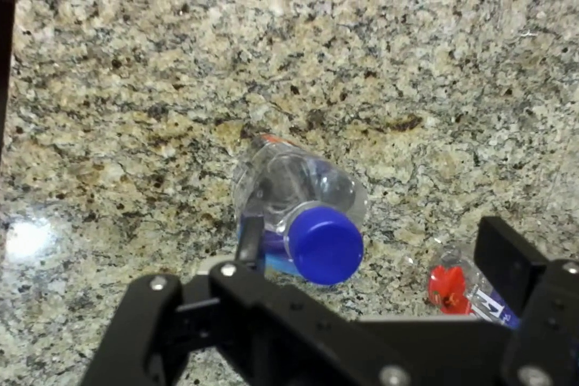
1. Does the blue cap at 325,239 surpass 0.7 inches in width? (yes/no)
yes
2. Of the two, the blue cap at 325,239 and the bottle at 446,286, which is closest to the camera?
That would be the blue cap.
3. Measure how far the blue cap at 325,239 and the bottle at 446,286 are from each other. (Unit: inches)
About 8.8 inches.
